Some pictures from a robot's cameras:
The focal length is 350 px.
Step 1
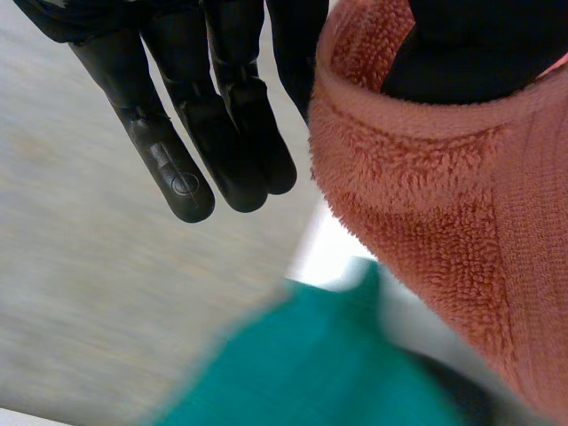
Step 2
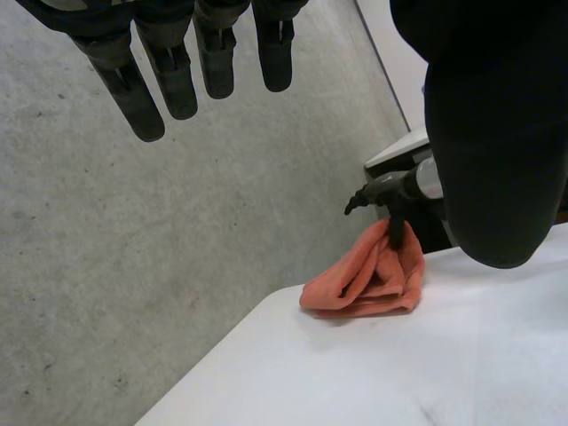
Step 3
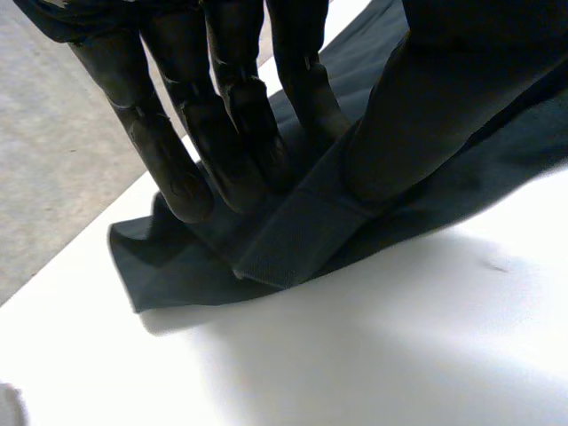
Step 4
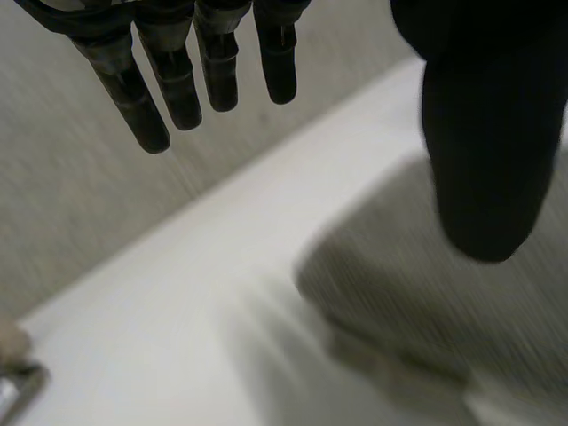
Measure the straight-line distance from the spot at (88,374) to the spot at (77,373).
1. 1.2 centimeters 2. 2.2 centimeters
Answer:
2
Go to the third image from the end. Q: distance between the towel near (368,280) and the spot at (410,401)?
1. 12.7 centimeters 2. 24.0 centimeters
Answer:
2
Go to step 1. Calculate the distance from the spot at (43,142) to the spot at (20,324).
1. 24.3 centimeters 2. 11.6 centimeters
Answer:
1
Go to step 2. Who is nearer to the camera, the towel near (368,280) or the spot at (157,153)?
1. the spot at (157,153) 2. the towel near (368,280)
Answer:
2
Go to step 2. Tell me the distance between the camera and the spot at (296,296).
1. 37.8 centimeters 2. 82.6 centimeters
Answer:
2
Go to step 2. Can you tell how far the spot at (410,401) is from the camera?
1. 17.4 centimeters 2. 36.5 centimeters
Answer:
2
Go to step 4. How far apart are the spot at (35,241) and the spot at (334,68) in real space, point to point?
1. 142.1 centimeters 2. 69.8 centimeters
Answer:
2
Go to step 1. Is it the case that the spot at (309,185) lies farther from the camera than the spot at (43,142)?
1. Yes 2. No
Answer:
1
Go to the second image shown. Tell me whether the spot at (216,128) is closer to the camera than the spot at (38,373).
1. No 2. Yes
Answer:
1
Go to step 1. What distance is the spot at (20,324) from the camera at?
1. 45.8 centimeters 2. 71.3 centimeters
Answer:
1
